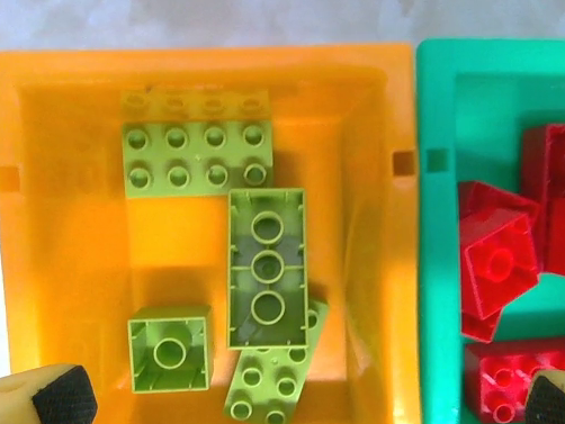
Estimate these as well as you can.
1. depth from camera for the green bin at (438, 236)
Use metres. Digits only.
0.128
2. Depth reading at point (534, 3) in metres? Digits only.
0.203
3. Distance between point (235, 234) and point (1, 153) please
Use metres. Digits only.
0.085
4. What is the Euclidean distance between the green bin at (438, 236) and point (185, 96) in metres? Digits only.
0.089
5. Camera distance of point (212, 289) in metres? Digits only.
0.205
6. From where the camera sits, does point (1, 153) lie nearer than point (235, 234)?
Yes
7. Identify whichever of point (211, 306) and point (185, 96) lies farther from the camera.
point (211, 306)
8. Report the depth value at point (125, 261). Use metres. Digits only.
0.197
